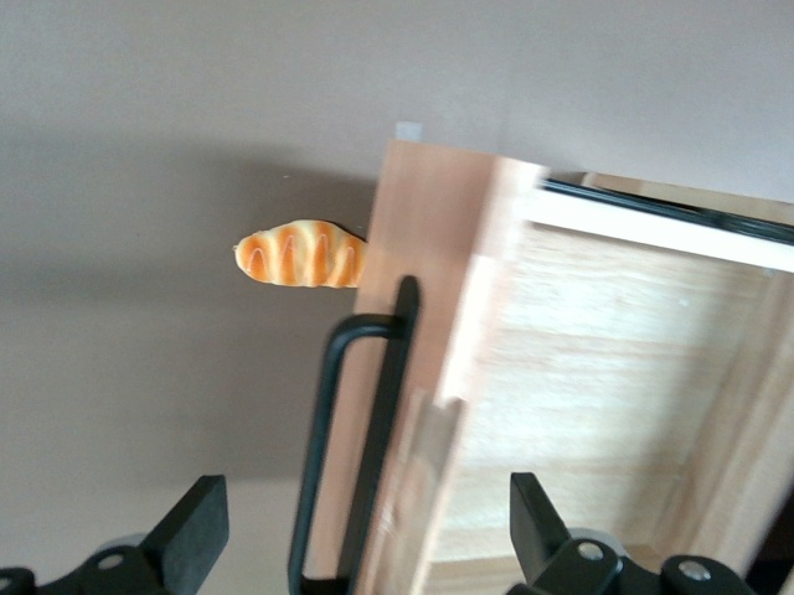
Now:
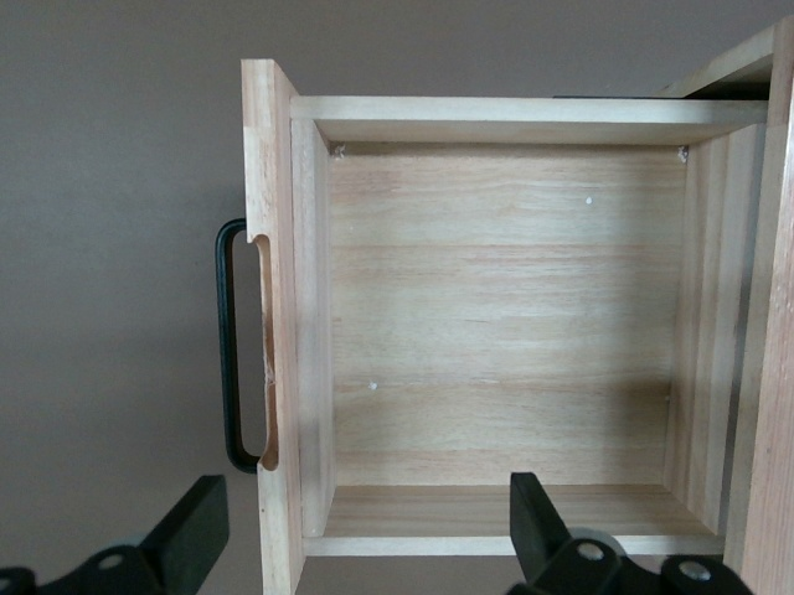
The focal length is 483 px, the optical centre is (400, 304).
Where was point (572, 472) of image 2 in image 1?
hidden
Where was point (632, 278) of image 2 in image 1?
[689, 376]
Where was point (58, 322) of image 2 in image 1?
out of view
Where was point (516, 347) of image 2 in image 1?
[575, 434]
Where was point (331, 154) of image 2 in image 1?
hidden
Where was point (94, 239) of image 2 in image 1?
out of view
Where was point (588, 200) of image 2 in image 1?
[682, 301]
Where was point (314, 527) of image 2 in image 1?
out of view
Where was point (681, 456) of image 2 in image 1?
[681, 532]
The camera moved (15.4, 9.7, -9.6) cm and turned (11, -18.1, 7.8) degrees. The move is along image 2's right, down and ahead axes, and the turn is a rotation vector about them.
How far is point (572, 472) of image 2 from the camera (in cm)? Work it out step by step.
In image 1: hidden, so can't triangulate
Estimated depth: about 38.0 cm
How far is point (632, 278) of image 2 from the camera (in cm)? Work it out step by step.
In image 1: (689, 376)
Lens distortion: small
Without the rotation = (689, 376) rotated by (-11, 18.1, -7.8) degrees = (999, 446)
Shift in x = 999 - 632 = 367 px
Pixels from centre = 999 - 400 = 599 px
Depth = (focal length * move right - pixels from centre * move ahead) / shift = (483 * 15.4 - 599 * (-9.6)) / 367 = (7438.2 - (-5750.4)) / 367 = 13188.6 / 367 = 35.9 cm
